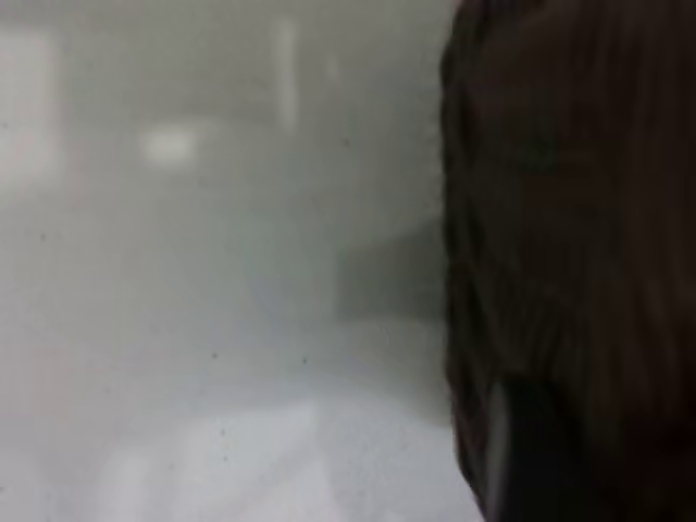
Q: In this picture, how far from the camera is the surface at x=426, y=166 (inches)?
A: 7.4in
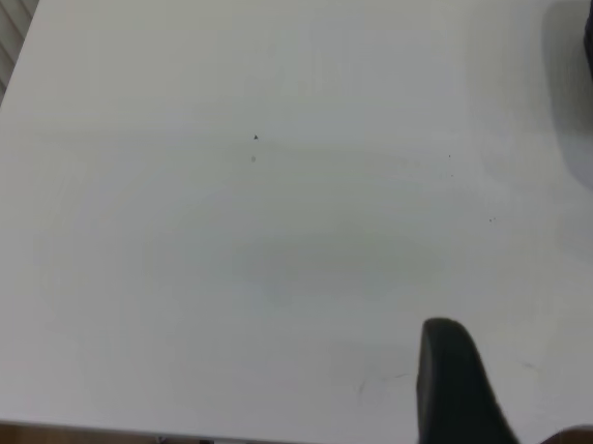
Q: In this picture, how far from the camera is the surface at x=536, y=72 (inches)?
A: 21.0in
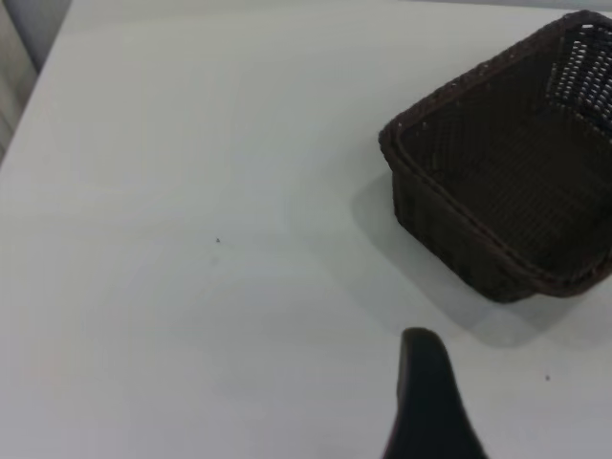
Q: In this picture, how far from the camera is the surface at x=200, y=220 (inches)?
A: 20.9in
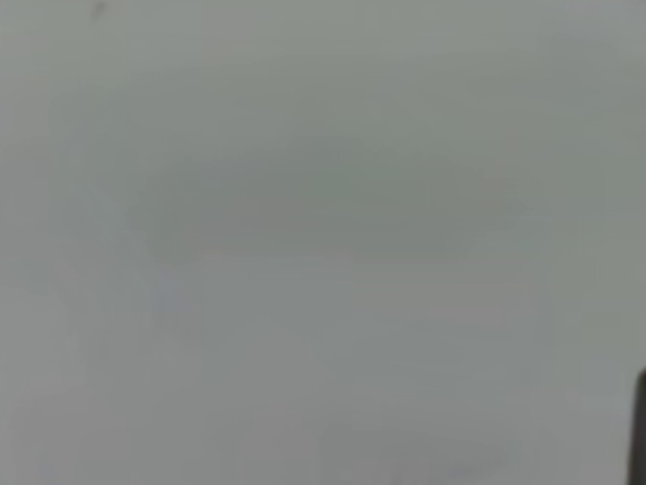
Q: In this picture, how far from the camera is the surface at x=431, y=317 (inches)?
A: 17.7in
